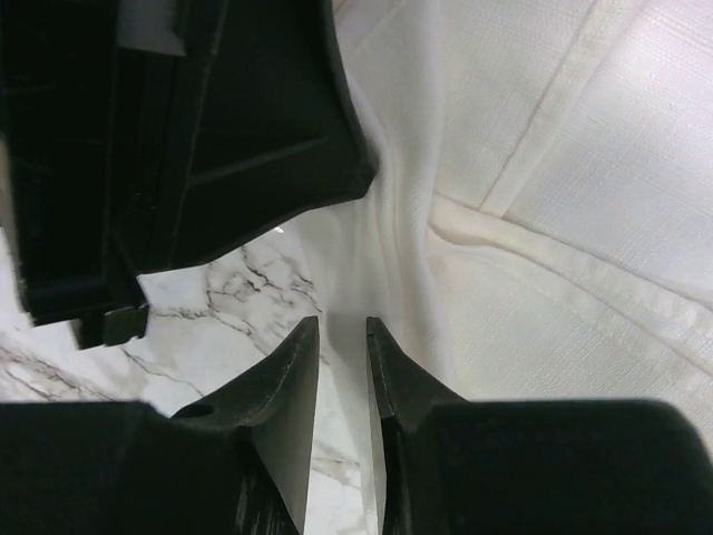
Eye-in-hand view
Camera distance of pixel (427, 305) in centimeters? Return JSON. -> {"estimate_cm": 17.1}
How far away from the viewer does pixel (684, 40) sit in centimeters? Return JSON. -> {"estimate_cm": 12.5}
From this vantage point, how far off is pixel (644, 202) in centimeters? Return JSON. -> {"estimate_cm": 14.3}
From this vantage point, how far off is pixel (246, 123) in centimeters? Return JSON. -> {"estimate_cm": 9.5}
